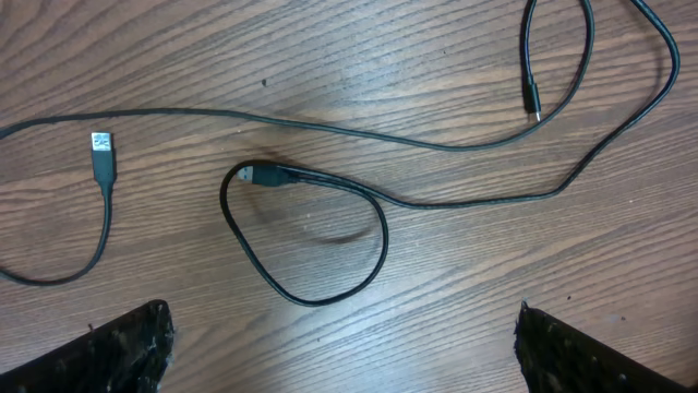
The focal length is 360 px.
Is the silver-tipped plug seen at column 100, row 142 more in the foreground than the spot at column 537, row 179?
yes
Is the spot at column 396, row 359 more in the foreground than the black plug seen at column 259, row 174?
no
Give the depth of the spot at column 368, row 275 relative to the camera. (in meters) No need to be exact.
~0.32 m
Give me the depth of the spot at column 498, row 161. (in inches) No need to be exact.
~12 in
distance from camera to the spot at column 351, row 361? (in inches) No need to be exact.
~13 in
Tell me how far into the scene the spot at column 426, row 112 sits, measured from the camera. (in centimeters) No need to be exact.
~28 cm
